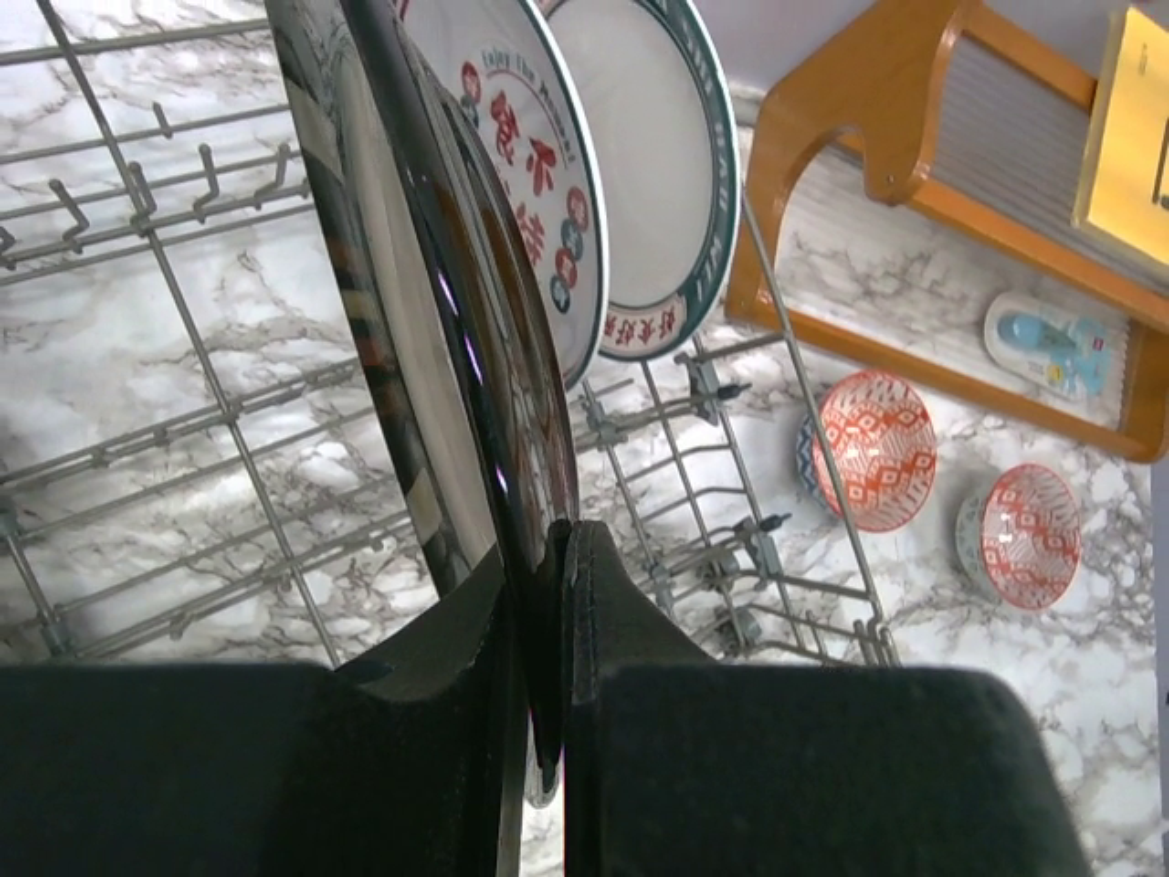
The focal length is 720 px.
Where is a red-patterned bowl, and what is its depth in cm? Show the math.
Position in the image: (879, 428)
Endpoints: (860, 372), (909, 520)
Span in the image = sqrt((909 - 860)^2 + (520 - 372)^2) = 156 px
True span ≈ 11.6 cm
Depth = focal length * true span / span in the image = 720 * 11.6 / 156 = 53.5 cm
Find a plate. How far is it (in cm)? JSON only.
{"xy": [643, 63], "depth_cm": 31.1}
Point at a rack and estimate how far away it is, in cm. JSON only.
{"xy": [289, 549], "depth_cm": 41.1}
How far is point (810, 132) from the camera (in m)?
0.487
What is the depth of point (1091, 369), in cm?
69.1
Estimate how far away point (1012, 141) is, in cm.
45.6
